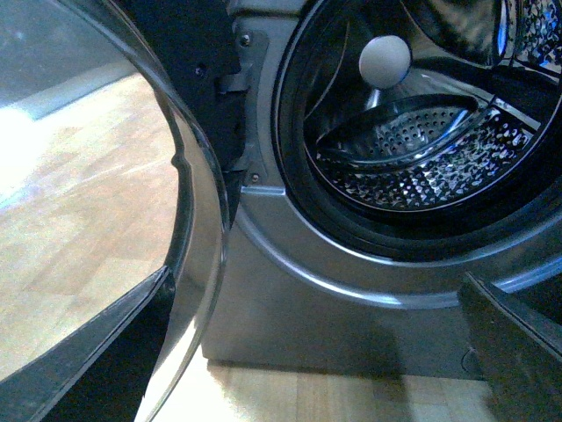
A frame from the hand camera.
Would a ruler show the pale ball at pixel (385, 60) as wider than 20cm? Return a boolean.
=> False
